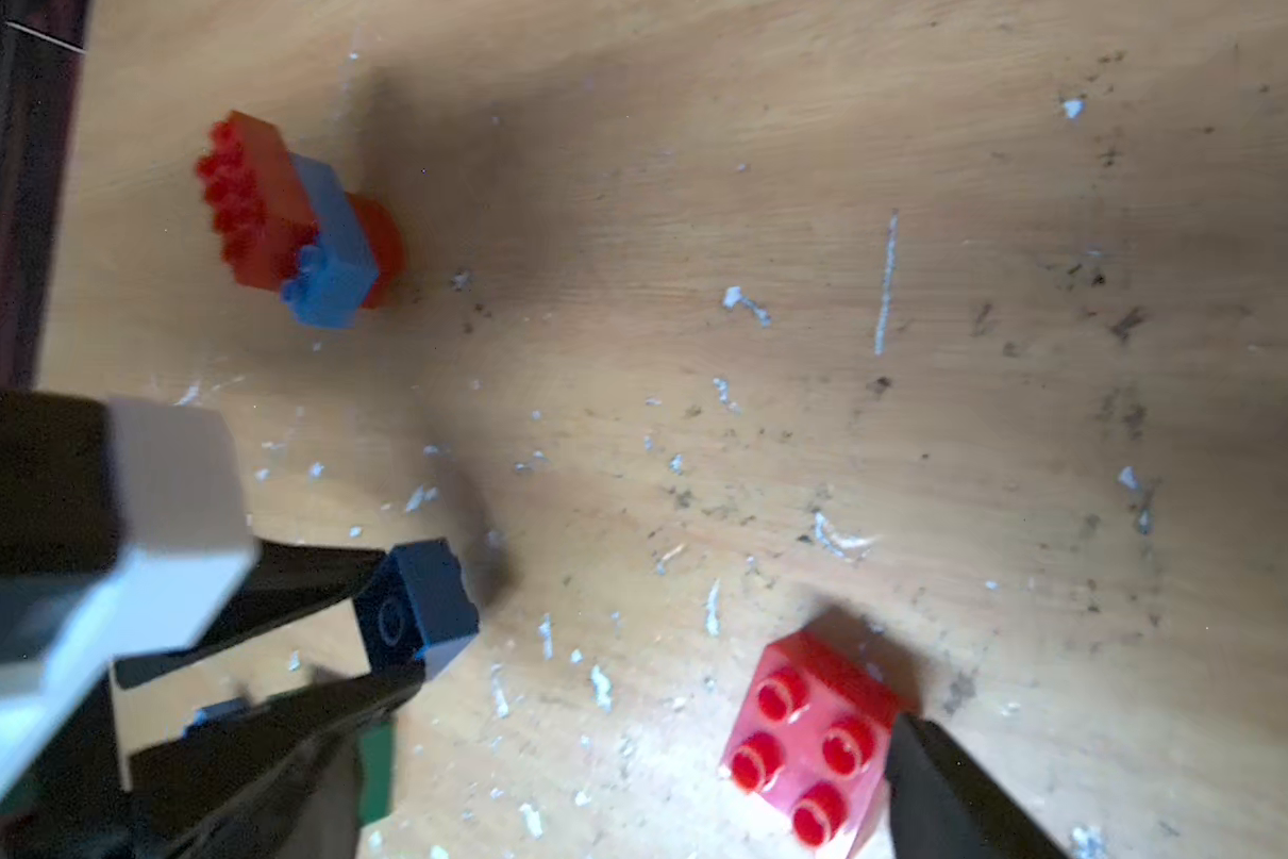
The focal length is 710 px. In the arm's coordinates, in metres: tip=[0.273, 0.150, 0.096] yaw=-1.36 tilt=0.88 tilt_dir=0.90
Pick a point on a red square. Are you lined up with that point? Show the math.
Red square: pixel (808, 748)
Where the gripper would land if it went straight down: (823, 665)
Gap right in the image ≈ -0.003 m
Gap up in the image ≈ -0.016 m
Image right, in the arm's axes = (cos(yaw), sin(yaw)) = (cos(-1.36), sin(-1.36)) = (0.209, -0.978)
Image up, in the arm's axes = (-sin(yaw), cos(yaw)) = (0.978, 0.209)
Move = gap right * image right + gap up * image up = -0.003 * (0.209, -0.978) + (-0.016) * (0.978, 0.209) = (-0.016, 0.000) m
Target = tip + move = (0.273, 0.150) + (-0.016, 0.000) = (0.257, 0.150) m
Distance to move = sqrt((-0.016)^2 + 0.000^2) = 0.016 m
Lined up (within 0.02 m)? 0.016 < 0.02, so yes
